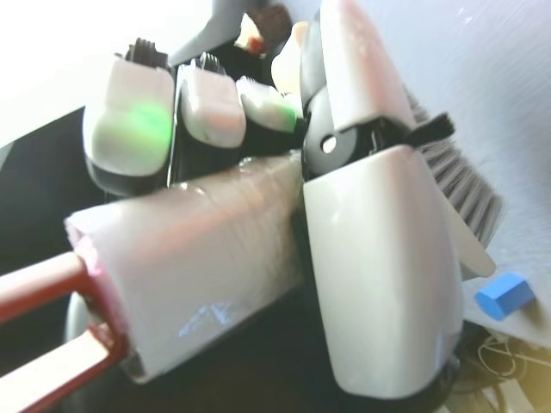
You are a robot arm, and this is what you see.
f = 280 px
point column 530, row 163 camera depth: 7.2 inches.
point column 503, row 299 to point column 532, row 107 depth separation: 2.5 inches.
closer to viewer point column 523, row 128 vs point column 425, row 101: Point column 523, row 128.
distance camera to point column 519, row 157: 7.4 inches.
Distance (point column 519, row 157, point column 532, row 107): 1.5 inches.
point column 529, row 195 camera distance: 7.6 inches.
